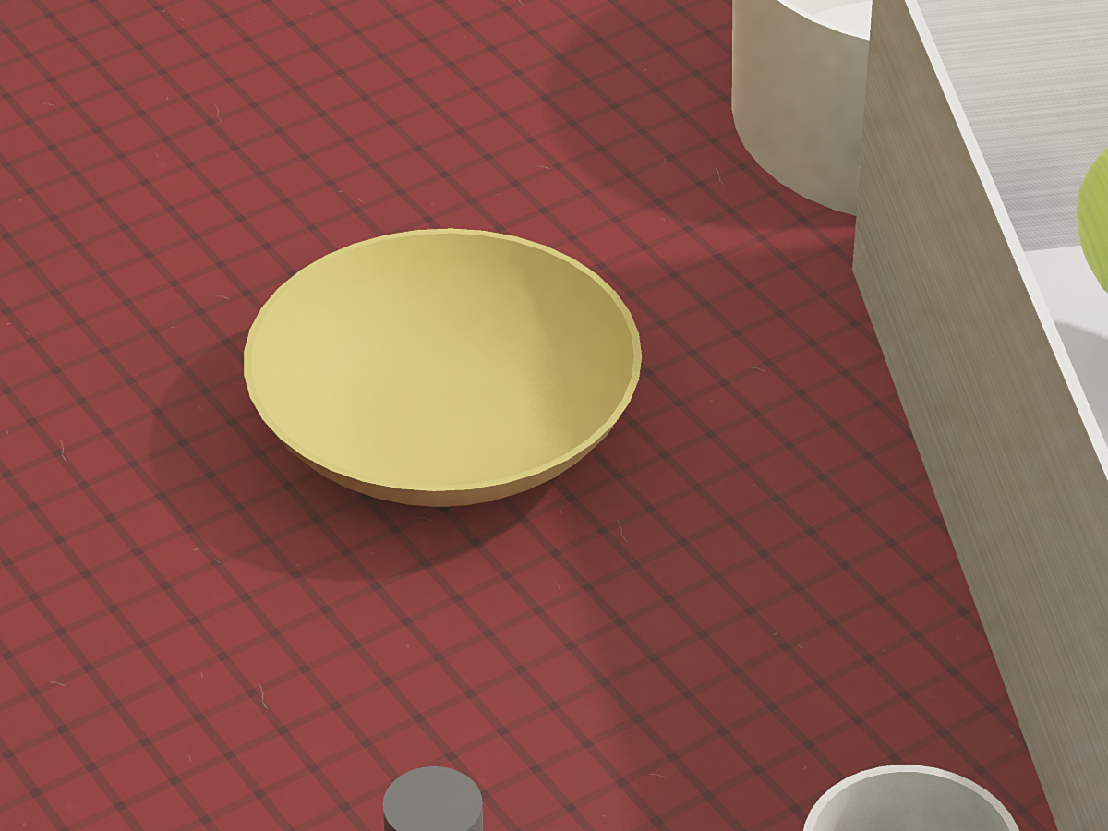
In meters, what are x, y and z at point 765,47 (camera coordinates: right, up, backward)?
(0.090, 0.156, -1.468)

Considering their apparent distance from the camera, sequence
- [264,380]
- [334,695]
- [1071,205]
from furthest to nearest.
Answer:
1. [1071,205]
2. [264,380]
3. [334,695]

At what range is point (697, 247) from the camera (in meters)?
1.473

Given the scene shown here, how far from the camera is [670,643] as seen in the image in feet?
4.263

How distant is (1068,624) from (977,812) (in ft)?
0.316

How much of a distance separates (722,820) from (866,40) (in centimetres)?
36.1

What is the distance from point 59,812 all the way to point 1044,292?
477 millimetres

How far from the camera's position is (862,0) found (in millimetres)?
1598

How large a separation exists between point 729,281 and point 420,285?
13.4 cm

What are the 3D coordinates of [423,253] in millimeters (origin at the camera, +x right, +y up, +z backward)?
(-54, 67, -1421)

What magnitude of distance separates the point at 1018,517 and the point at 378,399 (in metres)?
0.290

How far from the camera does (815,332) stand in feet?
4.697

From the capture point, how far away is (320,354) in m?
1.400

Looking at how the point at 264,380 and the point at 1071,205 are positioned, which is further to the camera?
the point at 1071,205

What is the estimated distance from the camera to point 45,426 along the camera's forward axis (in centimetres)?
139.0

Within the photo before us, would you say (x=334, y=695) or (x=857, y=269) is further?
(x=857, y=269)

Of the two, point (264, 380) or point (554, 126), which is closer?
point (264, 380)

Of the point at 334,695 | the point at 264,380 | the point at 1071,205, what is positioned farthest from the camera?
the point at 1071,205

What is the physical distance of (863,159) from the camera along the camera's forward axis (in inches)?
55.75

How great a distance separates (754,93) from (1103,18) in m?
0.172

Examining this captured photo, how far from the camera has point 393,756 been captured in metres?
1.257

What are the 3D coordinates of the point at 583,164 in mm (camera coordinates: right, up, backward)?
(13, 110, -1515)

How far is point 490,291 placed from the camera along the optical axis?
1.421 meters
